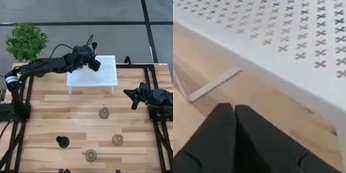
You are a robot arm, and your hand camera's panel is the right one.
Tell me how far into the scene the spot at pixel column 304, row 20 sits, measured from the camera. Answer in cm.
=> About 25.9 cm from the camera.
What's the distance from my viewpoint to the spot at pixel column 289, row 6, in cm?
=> 28.5 cm or so.
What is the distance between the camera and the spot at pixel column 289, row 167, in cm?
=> 7.0 cm.
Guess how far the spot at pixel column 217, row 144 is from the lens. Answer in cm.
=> Approximately 7.8 cm.
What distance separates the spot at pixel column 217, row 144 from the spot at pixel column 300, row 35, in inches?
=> About 6.9 in.
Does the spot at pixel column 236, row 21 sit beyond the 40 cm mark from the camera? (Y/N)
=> N.
